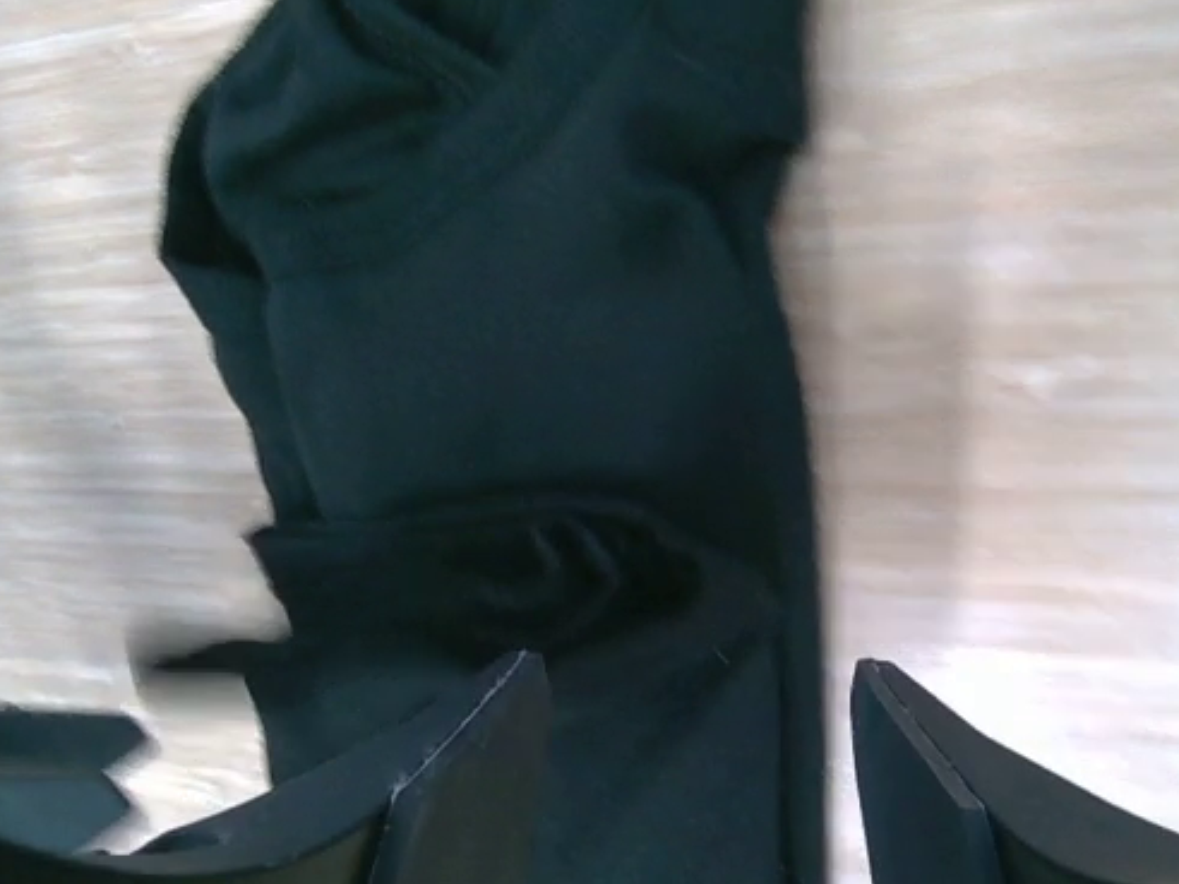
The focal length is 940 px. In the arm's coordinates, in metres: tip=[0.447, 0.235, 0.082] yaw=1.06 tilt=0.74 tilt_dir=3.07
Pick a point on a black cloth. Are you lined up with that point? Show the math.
Black cloth: at (469, 248)
Spot straight below the gripper: (791, 597)
Error right in the image ≈ -0.071 m
Error up in the image ≈ 0.072 m
Image right, in the arm's axes = (cos(yaw), sin(yaw)) = (cos(1.06), sin(1.06)) = (0.489, 0.872)
Image up, in the arm's axes = (-sin(yaw), cos(yaw)) = (-0.872, 0.489)
Move = error right × image right + error up × image up = -0.071 × (0.489, 0.872) + 0.072 × (-0.872, 0.489) = (-0.098, -0.027) m
Goal = tip + move = (0.447, 0.235) + (-0.098, -0.027) = (0.349, 0.208) m
Distance to move = √((-0.098)² + (-0.027)²) = 0.102 m
Lined up (within 0.02 m)? 0.102 ≥ 0.02, so no
